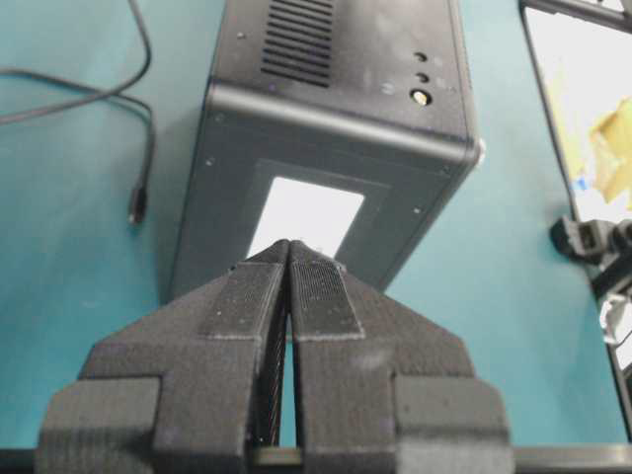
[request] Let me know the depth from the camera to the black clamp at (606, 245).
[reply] The depth is 20.3 inches.
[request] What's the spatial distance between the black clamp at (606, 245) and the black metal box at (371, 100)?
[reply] Roughly 13.4 inches.
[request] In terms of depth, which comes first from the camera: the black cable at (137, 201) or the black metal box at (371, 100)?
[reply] The black metal box.
